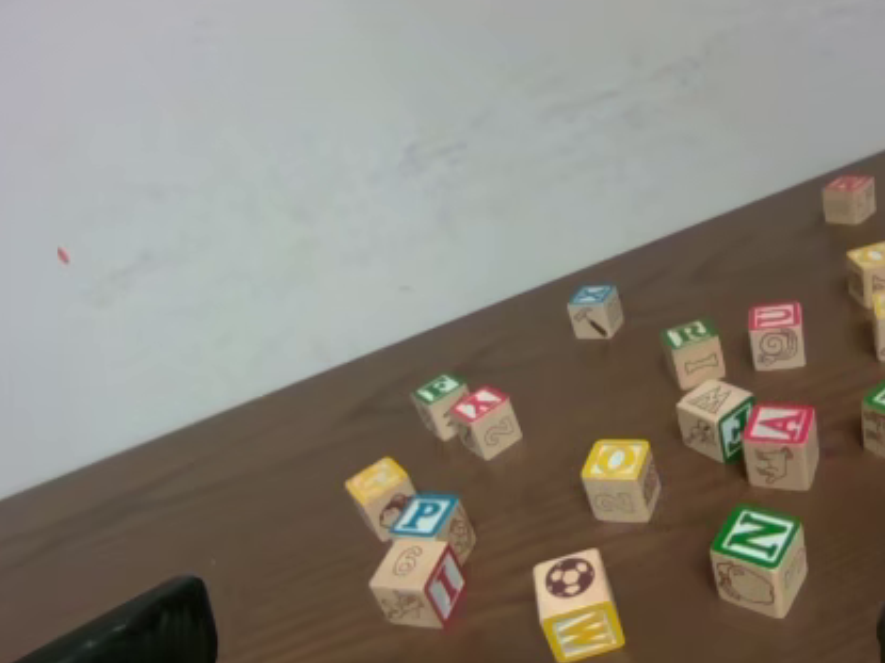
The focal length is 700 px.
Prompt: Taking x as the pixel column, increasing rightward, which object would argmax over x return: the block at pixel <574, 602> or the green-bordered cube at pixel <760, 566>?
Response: the green-bordered cube

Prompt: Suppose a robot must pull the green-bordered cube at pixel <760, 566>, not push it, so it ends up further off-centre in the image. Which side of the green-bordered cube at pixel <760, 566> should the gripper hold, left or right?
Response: right

